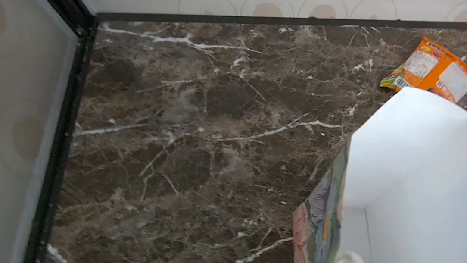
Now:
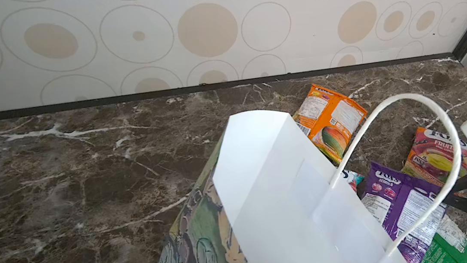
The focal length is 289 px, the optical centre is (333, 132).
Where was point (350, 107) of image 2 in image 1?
[461, 71]
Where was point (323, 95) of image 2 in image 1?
[434, 53]
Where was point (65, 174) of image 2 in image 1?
[193, 82]
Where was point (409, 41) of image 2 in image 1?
out of view
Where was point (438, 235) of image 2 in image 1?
out of view
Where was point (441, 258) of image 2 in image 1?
out of view
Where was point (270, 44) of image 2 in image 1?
out of view
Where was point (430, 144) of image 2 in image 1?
out of view
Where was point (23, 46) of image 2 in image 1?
out of view
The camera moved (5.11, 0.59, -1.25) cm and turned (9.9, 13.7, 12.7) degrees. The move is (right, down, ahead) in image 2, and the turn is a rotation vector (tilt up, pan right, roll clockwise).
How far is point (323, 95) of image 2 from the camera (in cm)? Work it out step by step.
In image 1: (434, 53)
Lens distortion: small, but non-square pixels can throw off triangulation
Estimated depth ≈ 61.0 cm
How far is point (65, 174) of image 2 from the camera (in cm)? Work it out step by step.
In image 1: (193, 82)
Lens distortion: small
With the camera's turn undone = (193, 82) rotated by (-9.9, -13.7, -12.7) degrees = (93, 174)
Shift in x = 93 - 65 = 28 px
Pixels from centre = 93 - 333 = -240 px
Depth = (focal length · move right - pixels from centre · move ahead) / shift = (289 · 5.11 - (-240) · (-1.25)) / 28 = (1476.79 - 300) / 28 = 1176.79 / 28 = 42.0 cm
